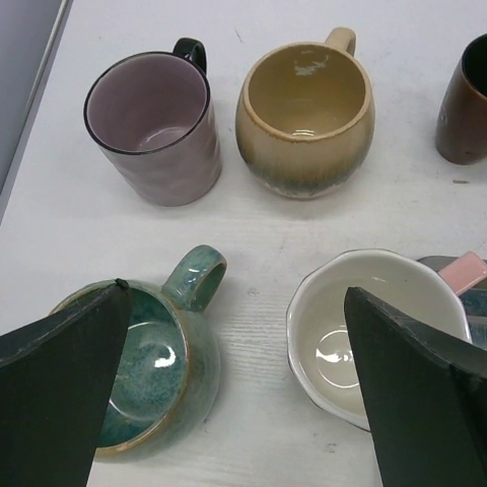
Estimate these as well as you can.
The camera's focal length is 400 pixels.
Question: Measured from the lilac mug at (147, 107), is the teal speckled ceramic mug at (165, 385) up or down in the camera frame?
Answer: Down

Question: Does the width of the lilac mug at (147, 107) fall short of 3.6 cm? (Y/N)
Answer: N

Question: which direction does the teal speckled ceramic mug at (165, 385) have to move sideways to be centered in the pic?
Answer: Right

